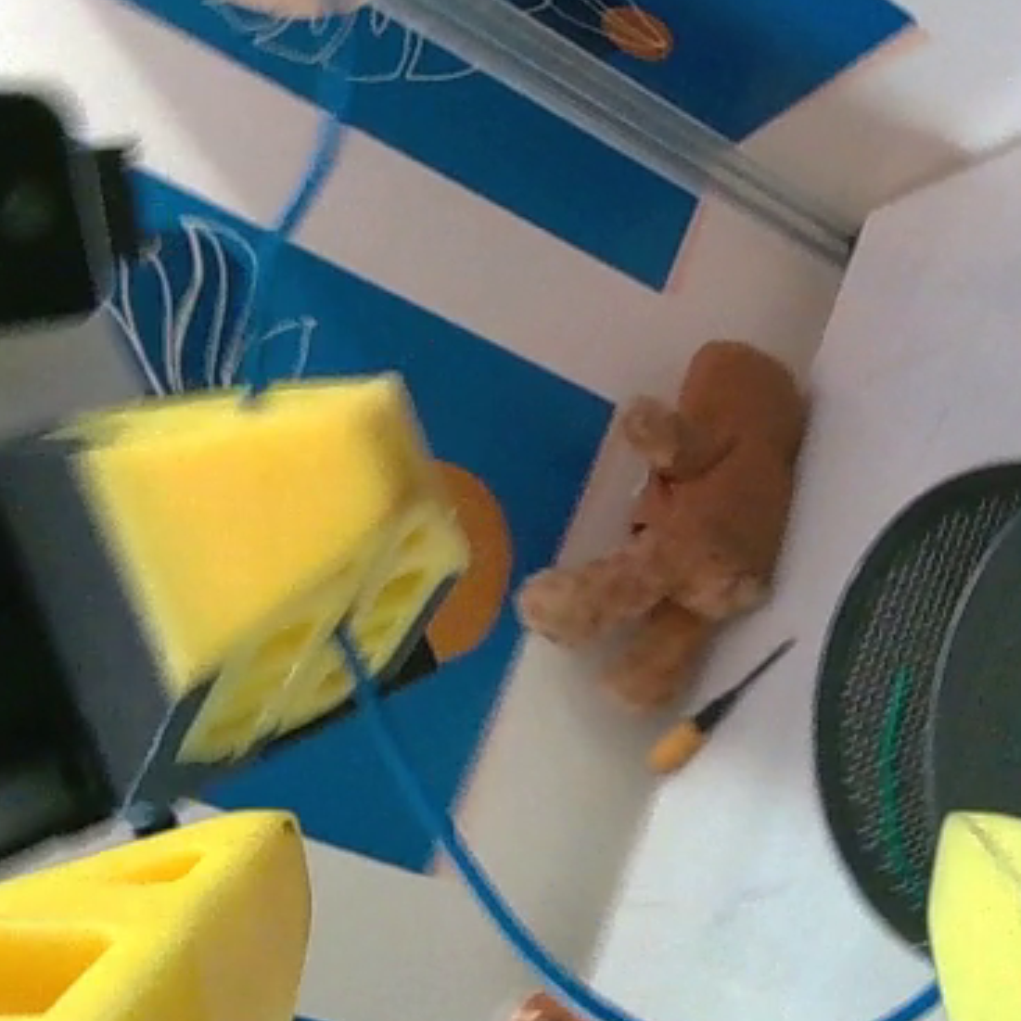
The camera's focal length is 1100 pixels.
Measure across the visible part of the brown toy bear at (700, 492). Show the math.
Real size ≈ 24.9 cm
Opposite edges: (623, 627), (775, 362)
Apparent size = √((775 - 623)² + (627 - 362)²) = 305 px
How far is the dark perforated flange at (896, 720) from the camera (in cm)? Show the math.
Real size ≈ 15.2 cm
Opposite edges: (851, 875), (968, 474)
Apparent size = √((968 - 851)² + (875 - 474)²) = 418 px
Distance = focal length × real size / apparent size = 1100 × 15.2 / 418 = 40.0 cm
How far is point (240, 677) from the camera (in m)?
0.146
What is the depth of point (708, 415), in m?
0.843
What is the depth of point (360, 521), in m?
0.138
